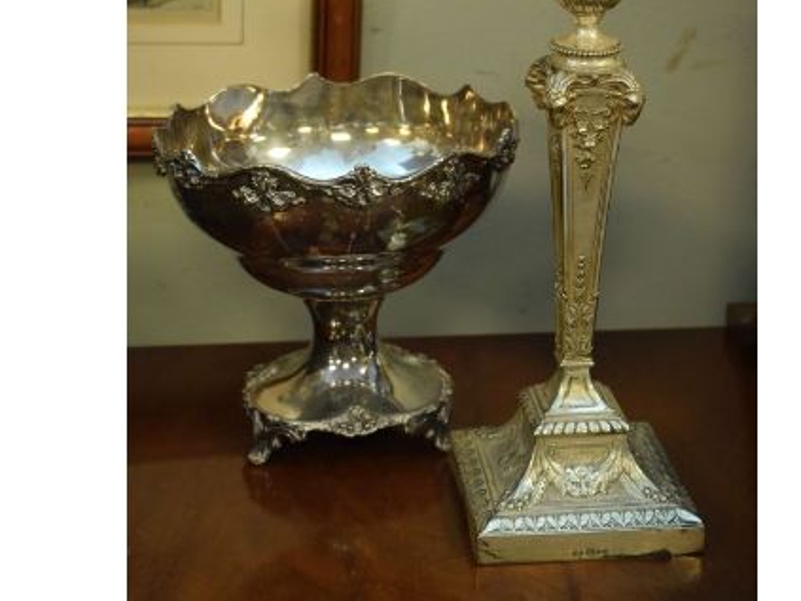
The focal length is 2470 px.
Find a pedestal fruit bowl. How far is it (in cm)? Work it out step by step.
Location: (339, 230)
Edge pixels: (332, 82), (347, 435)
Size in the image = sqrt((347 - 332)^2 + (435 - 82)^2) = 353 px
Real size ≈ 17.6 cm
Distance from the camera = focal length * real size / size in the image = 2470 * 17.6 / 353 = 123.2 cm
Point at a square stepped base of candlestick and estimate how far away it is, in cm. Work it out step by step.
Location: (574, 510)
Edge pixels: (461, 490), (699, 518)
Size in the image = sqrt((699 - 461)^2 + (518 - 490)^2) = 240 px
Real size ≈ 11.2 cm
Distance from the camera = focal length * real size / size in the image = 2470 * 11.2 / 240 = 115.3 cm
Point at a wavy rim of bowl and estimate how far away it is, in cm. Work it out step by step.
Location: (360, 169)
Edge pixels: (152, 139), (516, 131)
Size in the image = sqrt((516 - 152)^2 + (139 - 131)^2) = 364 px
Real size ≈ 17.7 cm
Distance from the camera = focal length * real size / size in the image = 2470 * 17.7 / 364 = 120.1 cm
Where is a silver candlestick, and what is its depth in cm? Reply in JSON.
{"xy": [578, 416], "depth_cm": 116.1}
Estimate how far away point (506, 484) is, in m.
1.166
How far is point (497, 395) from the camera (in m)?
1.306
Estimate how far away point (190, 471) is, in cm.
121.4
